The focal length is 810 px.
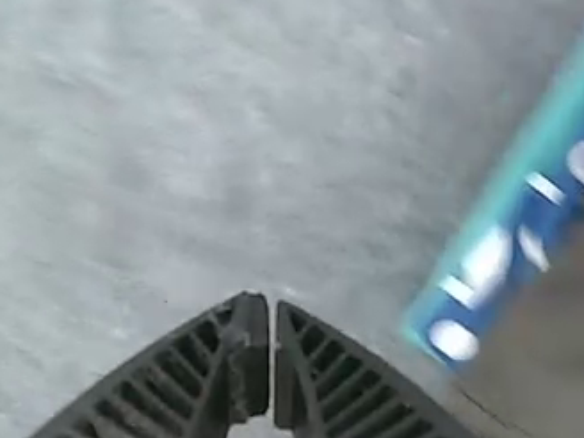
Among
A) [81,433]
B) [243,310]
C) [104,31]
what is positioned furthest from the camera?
[104,31]

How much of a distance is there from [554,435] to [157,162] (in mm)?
153

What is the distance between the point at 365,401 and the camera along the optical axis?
0.107 meters

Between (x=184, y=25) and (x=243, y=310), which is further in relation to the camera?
(x=184, y=25)

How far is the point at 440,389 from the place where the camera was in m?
0.296

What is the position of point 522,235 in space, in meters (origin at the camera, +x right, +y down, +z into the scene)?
(0.076, 0.006, 0.265)

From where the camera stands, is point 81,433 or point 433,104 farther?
point 433,104

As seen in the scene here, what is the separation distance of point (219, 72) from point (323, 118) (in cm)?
3.9

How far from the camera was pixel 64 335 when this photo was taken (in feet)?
0.911

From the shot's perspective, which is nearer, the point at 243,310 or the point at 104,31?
the point at 243,310

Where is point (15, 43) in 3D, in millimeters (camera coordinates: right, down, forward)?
(-92, -58, 267)

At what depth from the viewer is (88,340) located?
0.279 m

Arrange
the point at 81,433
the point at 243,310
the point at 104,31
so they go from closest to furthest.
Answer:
the point at 81,433
the point at 243,310
the point at 104,31

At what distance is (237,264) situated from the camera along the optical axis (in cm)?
28.2

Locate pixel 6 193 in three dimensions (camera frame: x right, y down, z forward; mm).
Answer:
(-95, -9, 271)

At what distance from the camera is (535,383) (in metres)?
0.247

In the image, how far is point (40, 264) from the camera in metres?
0.274

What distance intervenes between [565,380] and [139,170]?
0.498 feet

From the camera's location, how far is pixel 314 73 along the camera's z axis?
0.914ft

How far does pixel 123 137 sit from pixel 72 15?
0.044m

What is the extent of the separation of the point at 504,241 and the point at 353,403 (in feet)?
0.560

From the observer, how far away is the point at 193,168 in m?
0.277

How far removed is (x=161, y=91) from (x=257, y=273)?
0.071 meters
